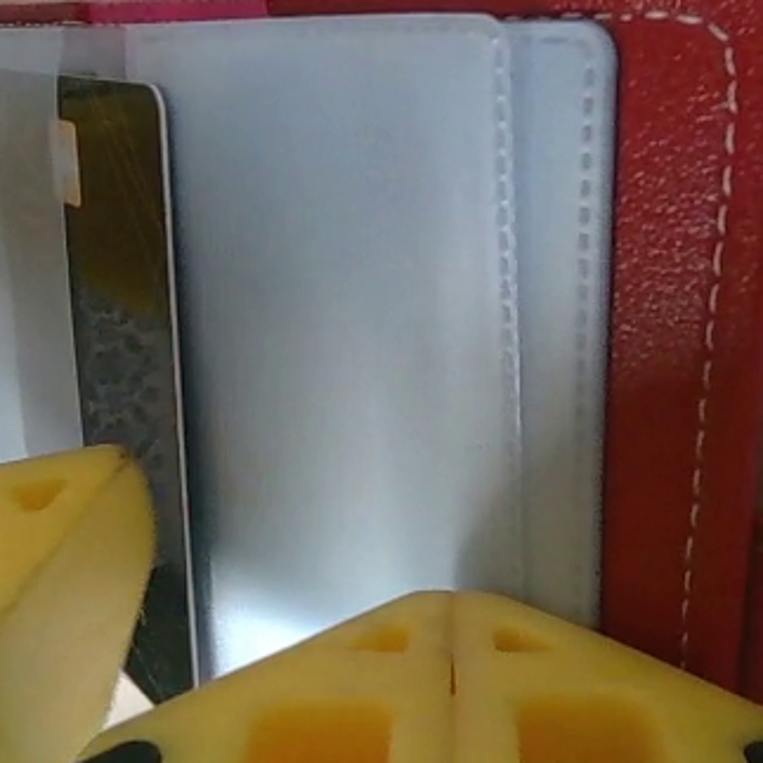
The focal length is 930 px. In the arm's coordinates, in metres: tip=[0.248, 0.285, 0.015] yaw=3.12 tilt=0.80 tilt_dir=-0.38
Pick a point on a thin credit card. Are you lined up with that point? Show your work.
Thin credit card: pixel (112, 126)
Where the gripper would land if it went straight down: (499, 615)
Error right in the picture: about -0.053 m
Error up in the picture: about 0.051 m
Picture right, in the arm's axes = (cos(yaw), sin(yaw)) = (cos(3.12), sin(3.12)) = (-1.000, 0.022)
Picture up, in the arm's axes = (-sin(yaw), cos(yaw)) = (-0.022, -1.000)
Move = error right * picture right + error up * picture up = -0.053 * (-1.000, 0.022) + 0.051 * (-0.022, -1.000) = (0.052, -0.052) m
New position = tip + move = (0.248, 0.285) + (0.052, -0.052) = (0.300, 0.233) m
Length of the move = sqrt(0.052^2 + (-0.052)^2) = 0.074 m
Lined up (within 0.02 m)? 0.074 >= 0.02, so no
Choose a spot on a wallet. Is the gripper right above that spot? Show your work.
Wallet: pixel (475, 218)
Where the gripper would land if it went straight down: (499, 615)
Error right in the picture: about 0.004 m
Error up in the picture: about 0.043 m
Picture right, in the arm's axes = (cos(yaw), sin(yaw)) = (cos(3.12), sin(3.12)) = (-1.000, 0.022)
Picture up, in the arm's axes = (-sin(yaw), cos(yaw)) = (-0.022, -1.000)
Move = error right * picture right + error up * picture up = 0.004 * (-1.000, 0.022) + 0.043 * (-0.022, -1.000) = (-0.005, -0.043) m
New position = tip + move = (0.248, 0.285) + (-0.005, -0.043) = (0.243, 0.242) m
Length of the move = sqrt((-0.005)^2 + (-0.043)^2) = 0.043 m
Lined up (within 0.02 m)? 0.043 >= 0.02, so no
